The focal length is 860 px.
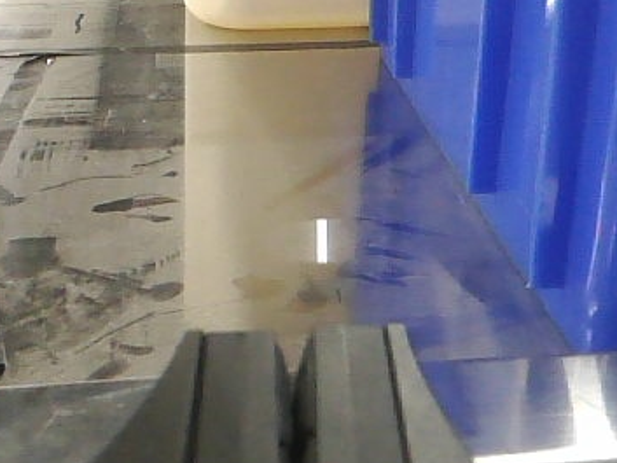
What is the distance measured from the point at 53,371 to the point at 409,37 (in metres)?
0.255

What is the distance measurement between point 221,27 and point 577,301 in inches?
14.99

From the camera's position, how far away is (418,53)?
0.413 metres

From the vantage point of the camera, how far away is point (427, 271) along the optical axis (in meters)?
0.298

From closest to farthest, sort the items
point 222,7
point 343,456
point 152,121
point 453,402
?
point 343,456 < point 453,402 < point 152,121 < point 222,7

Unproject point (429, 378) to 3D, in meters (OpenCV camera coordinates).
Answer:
(0.028, 0.034, 0.206)

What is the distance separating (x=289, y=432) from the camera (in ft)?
0.305

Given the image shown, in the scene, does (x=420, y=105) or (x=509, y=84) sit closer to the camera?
(x=509, y=84)

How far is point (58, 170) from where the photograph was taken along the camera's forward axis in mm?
368

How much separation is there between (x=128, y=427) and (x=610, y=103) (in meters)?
0.165

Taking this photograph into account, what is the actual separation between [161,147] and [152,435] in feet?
1.026

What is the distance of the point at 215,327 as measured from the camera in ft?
0.872

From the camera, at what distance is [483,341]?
0.861 ft

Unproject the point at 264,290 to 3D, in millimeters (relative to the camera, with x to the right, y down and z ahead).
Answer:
(-14, 19, 285)

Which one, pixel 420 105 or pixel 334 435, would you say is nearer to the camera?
pixel 334 435

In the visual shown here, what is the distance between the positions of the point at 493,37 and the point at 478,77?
1.6 centimetres

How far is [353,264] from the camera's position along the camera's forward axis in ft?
0.988

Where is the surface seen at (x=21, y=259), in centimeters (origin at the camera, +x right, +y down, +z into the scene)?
(-10.0, 1.0, 30.0)

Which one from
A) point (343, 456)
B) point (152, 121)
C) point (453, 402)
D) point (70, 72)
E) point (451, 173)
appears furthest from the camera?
point (70, 72)

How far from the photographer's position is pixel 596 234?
230 millimetres

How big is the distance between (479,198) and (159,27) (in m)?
0.314

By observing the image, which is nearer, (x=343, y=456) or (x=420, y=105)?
(x=343, y=456)

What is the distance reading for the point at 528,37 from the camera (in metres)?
0.263
